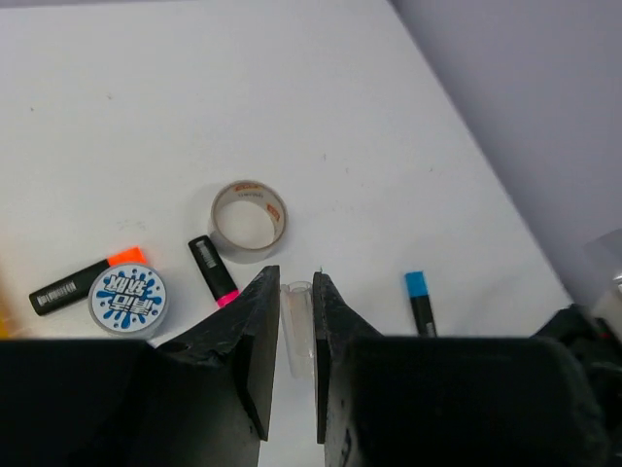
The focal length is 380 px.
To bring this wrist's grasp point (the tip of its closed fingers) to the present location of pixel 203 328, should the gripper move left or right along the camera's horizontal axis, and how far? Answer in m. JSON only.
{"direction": "left", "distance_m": 0.019}

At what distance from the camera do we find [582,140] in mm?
546

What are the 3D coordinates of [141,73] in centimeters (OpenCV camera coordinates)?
(-21.5, -20.7, 48.0)

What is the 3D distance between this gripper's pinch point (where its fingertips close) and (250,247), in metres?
0.306

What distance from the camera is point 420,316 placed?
0.479 m

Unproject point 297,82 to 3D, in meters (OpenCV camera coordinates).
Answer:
(-0.020, -0.228, 0.562)

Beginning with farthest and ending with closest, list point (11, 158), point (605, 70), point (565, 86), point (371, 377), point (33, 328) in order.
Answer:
1. point (565, 86)
2. point (605, 70)
3. point (11, 158)
4. point (33, 328)
5. point (371, 377)

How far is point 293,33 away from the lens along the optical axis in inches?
23.38

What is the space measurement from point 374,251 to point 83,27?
0.467 metres

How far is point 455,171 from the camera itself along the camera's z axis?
607 mm

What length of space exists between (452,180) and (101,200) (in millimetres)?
489

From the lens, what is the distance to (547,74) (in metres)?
0.555

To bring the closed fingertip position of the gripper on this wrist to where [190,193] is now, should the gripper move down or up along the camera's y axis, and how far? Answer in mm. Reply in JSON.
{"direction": "up", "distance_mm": 68}

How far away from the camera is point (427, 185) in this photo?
576 mm

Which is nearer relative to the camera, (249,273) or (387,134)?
(249,273)

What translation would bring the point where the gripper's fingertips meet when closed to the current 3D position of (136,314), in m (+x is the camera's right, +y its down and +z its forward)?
(-0.142, 0.049, 0.172)

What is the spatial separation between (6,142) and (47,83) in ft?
0.286

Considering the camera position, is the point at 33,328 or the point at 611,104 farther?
the point at 611,104

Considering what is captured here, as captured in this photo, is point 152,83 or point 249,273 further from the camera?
point 152,83

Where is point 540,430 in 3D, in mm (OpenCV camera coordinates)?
(18, 15, 30)

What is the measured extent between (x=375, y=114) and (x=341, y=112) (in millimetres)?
59

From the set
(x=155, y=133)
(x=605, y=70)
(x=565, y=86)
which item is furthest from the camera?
(x=565, y=86)

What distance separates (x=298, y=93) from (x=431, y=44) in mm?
321

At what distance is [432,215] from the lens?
0.560 m

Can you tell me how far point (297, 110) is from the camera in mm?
543

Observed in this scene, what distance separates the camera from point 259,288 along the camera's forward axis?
0.121 meters

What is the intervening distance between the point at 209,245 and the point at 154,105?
0.198m
